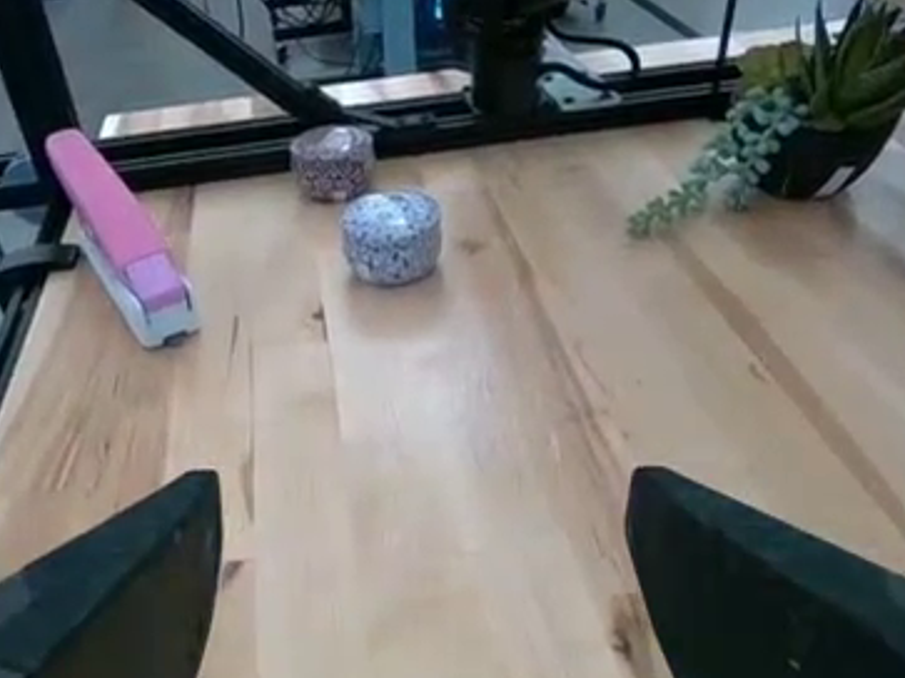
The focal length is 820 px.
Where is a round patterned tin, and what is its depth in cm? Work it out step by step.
Location: (332, 150)
Edges: (292, 164), (372, 164)
Apparent size = 372 - 292 = 80 px
True size ~ 5.8 cm
Distance from the camera = focal length * true size / apparent size = 820 * 5.8 / 80 = 59.5 cm
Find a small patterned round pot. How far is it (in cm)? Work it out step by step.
Location: (390, 218)
Edges: (345, 238), (440, 238)
Apparent size = 440 - 345 = 95 px
True size ~ 5.7 cm
Distance from the camera = focal length * true size / apparent size = 820 * 5.7 / 95 = 49.2 cm
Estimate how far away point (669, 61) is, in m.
0.748
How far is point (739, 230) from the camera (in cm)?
52.0
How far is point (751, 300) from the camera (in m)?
0.461
